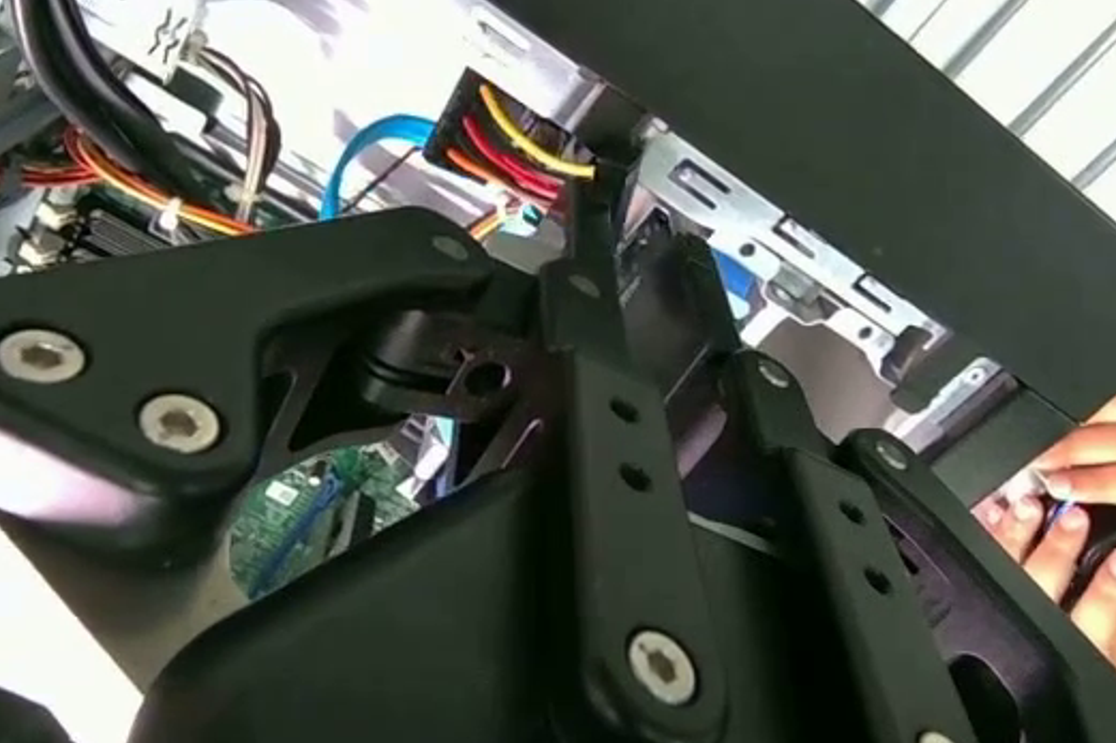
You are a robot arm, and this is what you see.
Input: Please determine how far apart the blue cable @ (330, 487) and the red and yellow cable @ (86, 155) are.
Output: 7.8 inches
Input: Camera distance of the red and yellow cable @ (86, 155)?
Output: 9.5 inches
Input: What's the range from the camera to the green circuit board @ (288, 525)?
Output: 16.5 inches
